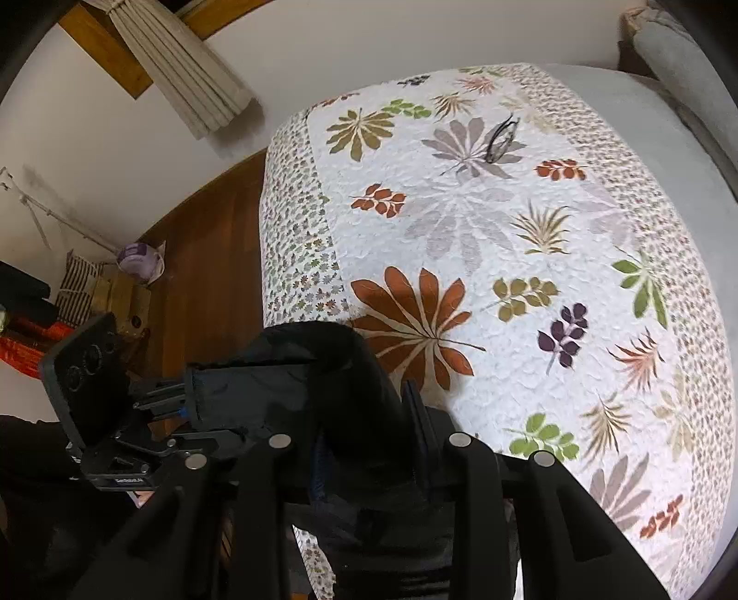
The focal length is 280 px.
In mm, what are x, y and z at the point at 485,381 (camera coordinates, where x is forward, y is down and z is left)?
(306, 79, -137)

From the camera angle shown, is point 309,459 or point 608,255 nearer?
point 309,459

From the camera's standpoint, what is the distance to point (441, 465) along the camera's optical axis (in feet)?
0.238

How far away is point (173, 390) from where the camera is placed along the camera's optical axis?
0.645 ft

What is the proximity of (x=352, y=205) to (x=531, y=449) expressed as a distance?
418 mm

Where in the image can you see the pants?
[313, 377]

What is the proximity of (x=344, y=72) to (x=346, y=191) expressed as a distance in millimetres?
882

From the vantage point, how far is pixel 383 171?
16.40 inches

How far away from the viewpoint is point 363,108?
0.467 metres

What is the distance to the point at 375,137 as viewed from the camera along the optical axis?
0.441 m

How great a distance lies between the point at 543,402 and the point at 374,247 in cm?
29.8

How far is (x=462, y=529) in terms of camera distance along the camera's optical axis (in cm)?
5.0

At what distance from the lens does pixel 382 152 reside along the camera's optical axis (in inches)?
16.88

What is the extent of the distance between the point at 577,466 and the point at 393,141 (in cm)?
57.0

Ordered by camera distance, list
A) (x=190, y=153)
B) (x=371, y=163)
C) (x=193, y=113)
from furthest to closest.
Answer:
(x=190, y=153) > (x=193, y=113) > (x=371, y=163)

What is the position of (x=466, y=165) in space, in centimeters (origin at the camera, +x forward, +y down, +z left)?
(38.7, -23.5, -15.5)

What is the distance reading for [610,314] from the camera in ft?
0.919

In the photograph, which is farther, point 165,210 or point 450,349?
point 165,210
